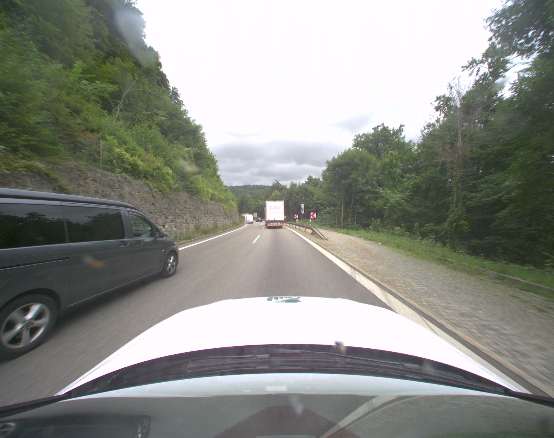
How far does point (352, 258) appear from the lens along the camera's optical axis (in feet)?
25.8

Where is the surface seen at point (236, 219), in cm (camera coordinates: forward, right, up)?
(4633, -991, -27)

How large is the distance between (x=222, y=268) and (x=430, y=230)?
23.6 meters

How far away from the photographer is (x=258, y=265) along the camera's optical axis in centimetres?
667

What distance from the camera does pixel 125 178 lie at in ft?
36.3

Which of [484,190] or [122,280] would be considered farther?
[484,190]

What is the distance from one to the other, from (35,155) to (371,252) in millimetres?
13570

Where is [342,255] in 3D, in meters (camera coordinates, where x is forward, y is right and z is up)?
(8.55, 2.53, -1.51)

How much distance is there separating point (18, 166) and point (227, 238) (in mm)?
11411

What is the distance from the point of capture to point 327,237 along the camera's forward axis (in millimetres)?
17152

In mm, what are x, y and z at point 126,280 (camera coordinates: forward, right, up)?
(4049, -3023, -1214)

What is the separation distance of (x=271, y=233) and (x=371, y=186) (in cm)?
1612

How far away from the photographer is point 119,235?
3809mm

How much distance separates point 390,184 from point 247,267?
28.0 metres

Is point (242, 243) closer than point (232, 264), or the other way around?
point (232, 264)

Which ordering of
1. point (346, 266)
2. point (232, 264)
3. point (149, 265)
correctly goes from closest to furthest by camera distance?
1. point (149, 265)
2. point (346, 266)
3. point (232, 264)

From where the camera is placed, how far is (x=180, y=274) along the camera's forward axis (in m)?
5.85

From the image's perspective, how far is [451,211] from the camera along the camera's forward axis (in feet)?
50.8

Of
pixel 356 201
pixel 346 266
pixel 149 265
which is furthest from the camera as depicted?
pixel 356 201

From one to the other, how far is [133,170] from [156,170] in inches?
70.7

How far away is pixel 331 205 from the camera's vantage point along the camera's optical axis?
62.8 meters

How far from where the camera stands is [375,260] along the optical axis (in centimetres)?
798

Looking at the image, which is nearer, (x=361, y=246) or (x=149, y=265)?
(x=149, y=265)
